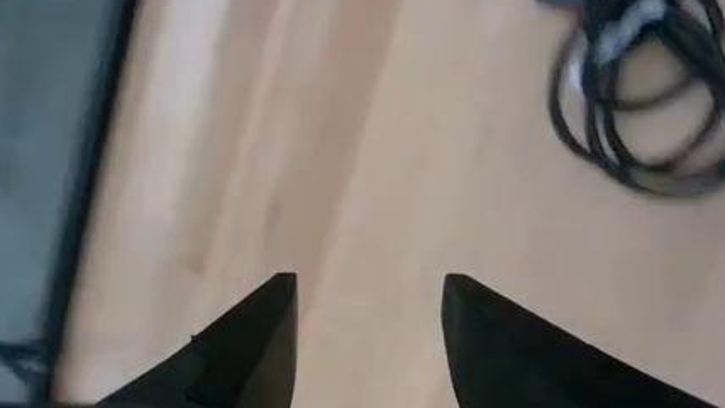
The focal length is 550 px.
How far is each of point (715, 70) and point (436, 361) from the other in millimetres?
195

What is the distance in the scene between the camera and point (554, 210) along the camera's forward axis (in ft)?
0.945

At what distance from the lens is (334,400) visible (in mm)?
342

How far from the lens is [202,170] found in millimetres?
402

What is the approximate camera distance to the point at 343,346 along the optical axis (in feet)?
1.119

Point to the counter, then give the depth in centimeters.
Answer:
(329,102), 35.3 centimeters

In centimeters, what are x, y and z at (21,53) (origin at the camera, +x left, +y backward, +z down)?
(117.4, -178.4, -51.9)

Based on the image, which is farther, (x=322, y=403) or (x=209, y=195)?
(x=209, y=195)

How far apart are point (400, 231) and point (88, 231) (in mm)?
295

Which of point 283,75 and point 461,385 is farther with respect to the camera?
point 283,75

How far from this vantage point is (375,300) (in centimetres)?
33.3

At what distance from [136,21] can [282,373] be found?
43.6 cm

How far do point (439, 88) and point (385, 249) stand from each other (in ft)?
0.324

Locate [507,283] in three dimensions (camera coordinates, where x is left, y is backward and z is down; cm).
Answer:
(-7.6, -29.7, 4.2)

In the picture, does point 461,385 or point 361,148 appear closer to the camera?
point 461,385

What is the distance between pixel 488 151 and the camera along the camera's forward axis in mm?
305

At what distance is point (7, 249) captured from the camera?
1.772 meters

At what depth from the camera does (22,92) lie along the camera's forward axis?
177.0 cm
